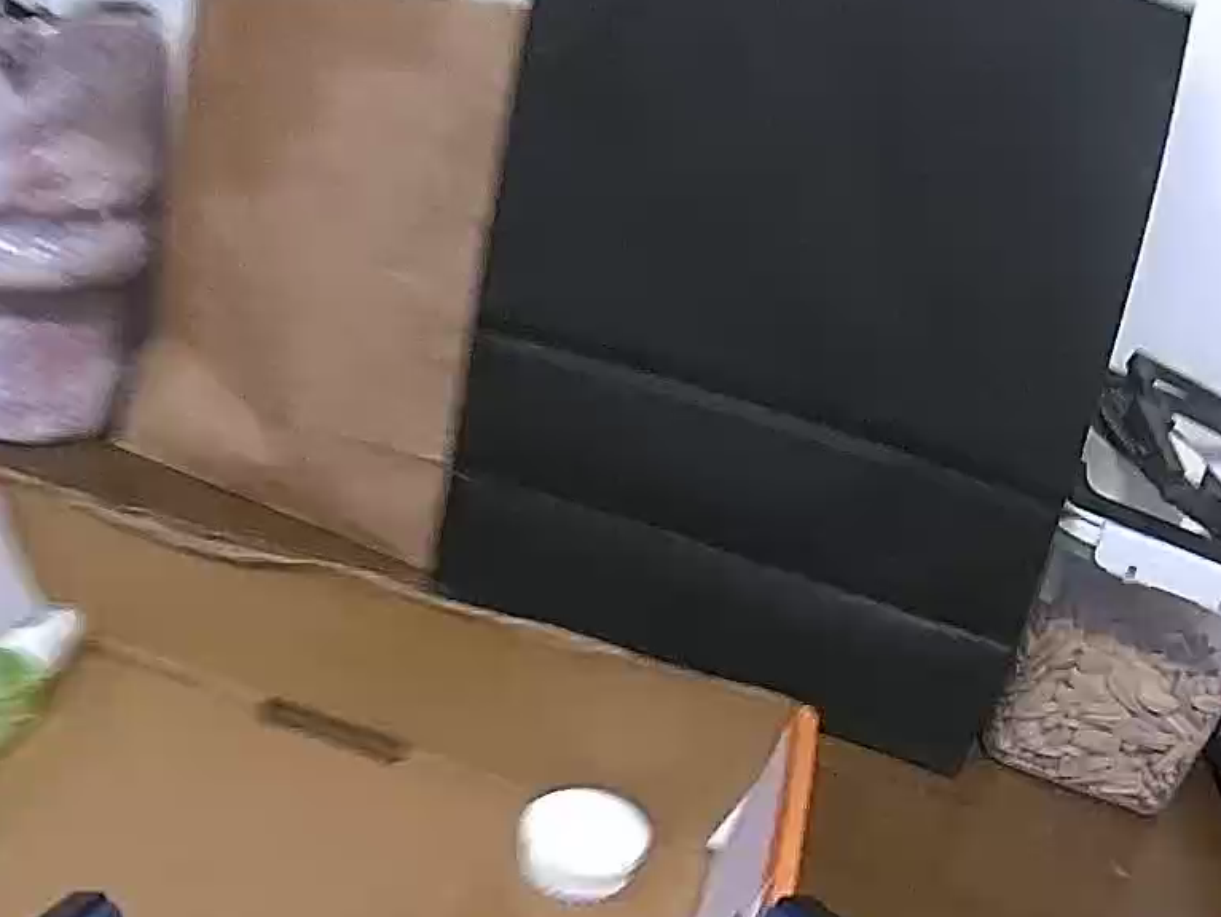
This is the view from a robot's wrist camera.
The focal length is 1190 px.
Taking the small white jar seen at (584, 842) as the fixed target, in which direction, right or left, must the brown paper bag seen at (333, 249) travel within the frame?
right
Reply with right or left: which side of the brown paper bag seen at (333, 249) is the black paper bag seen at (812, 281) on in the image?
right
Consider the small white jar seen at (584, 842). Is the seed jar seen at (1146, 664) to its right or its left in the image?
right
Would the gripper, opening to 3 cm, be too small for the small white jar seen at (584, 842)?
yes
